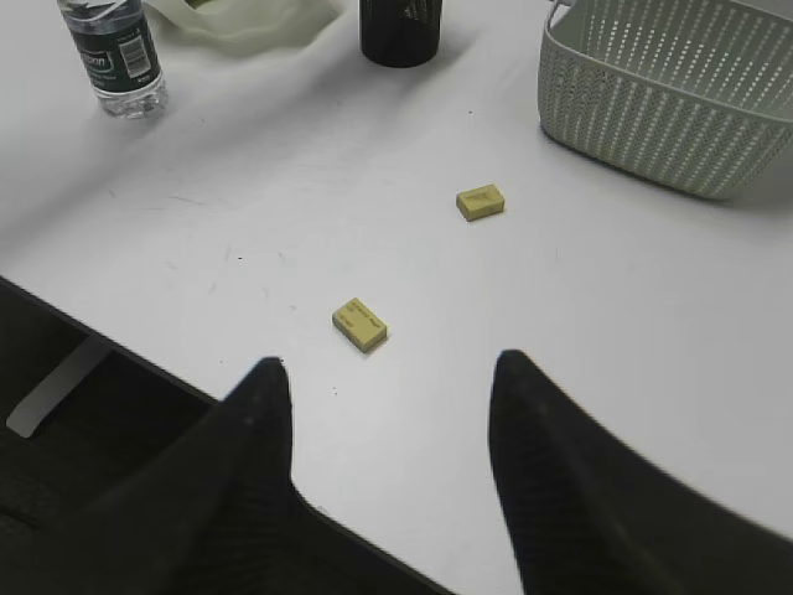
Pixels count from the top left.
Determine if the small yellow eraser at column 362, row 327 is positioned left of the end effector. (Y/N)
Y

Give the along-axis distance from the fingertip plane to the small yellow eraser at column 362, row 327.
9.3 in

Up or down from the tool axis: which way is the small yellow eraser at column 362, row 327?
down

